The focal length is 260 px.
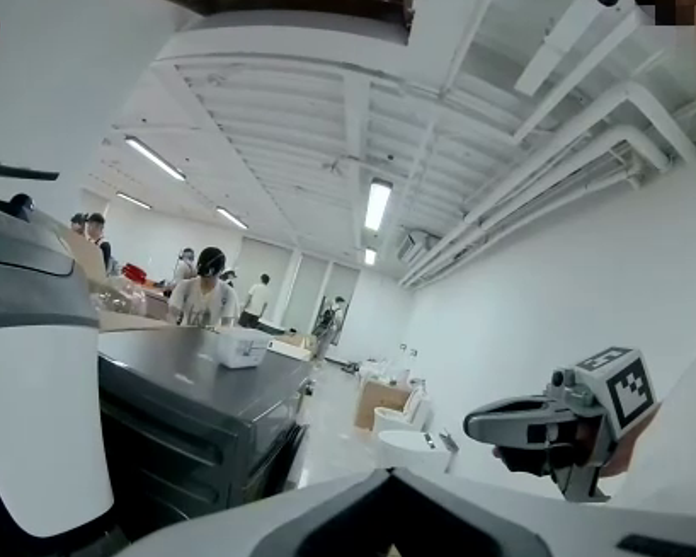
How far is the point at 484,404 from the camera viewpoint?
1664 millimetres

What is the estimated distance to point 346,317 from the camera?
4.77m

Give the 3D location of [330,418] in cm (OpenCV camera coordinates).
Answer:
(-25.8, 176.5, 296.3)

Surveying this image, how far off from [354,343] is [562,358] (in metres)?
3.81

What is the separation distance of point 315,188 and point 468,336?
2.86 meters

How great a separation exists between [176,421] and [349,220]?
169.15 inches

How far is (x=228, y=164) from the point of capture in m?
3.70

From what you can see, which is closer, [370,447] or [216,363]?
[216,363]

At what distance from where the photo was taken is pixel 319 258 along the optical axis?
16.533 ft

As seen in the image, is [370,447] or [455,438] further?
[370,447]

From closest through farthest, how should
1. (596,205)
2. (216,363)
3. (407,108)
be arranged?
(216,363) → (596,205) → (407,108)

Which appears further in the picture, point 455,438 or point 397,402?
point 397,402

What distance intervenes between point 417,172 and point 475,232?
819 millimetres

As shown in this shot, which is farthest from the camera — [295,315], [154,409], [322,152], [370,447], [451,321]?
[295,315]

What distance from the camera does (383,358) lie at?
452.0 centimetres

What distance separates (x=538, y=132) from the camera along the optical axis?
1200mm

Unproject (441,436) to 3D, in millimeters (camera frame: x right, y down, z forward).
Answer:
(853, 1453, 1965)

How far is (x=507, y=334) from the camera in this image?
5.691 ft

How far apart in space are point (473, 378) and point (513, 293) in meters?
0.84

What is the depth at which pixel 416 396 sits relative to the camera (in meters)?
2.68

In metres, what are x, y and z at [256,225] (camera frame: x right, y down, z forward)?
(-1.794, -1.061, 5.076)

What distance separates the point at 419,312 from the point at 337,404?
218.7 centimetres

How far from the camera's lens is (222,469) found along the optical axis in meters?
0.36
